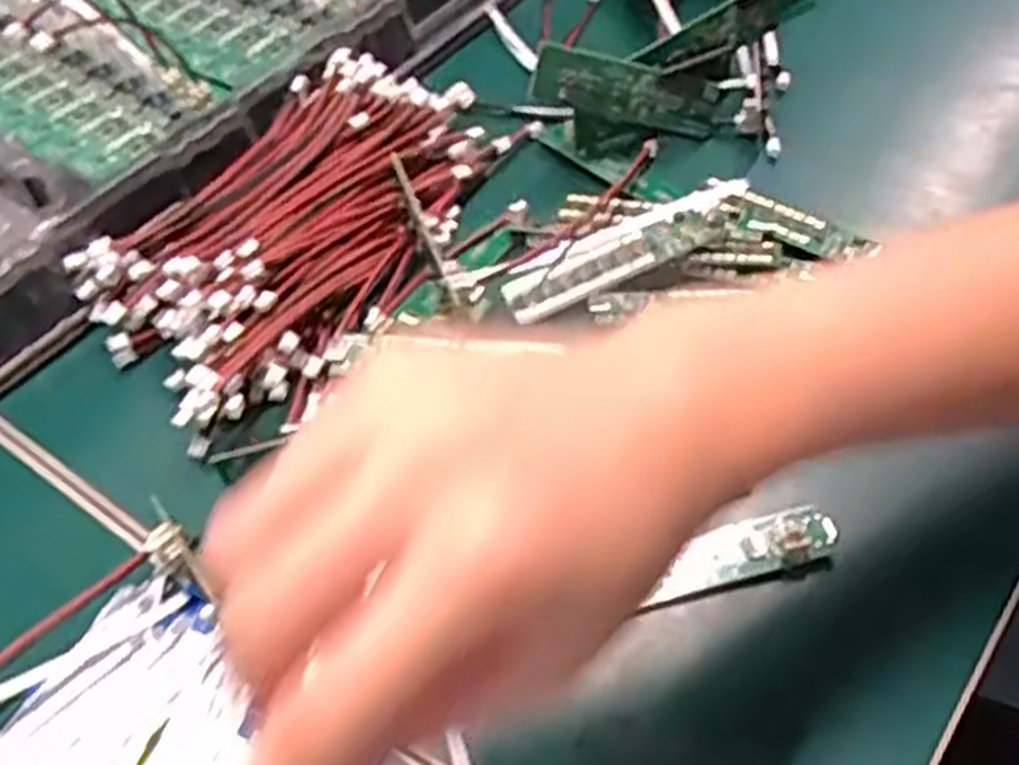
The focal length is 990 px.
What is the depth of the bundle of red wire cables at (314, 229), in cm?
39.6
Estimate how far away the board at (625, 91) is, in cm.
41.6
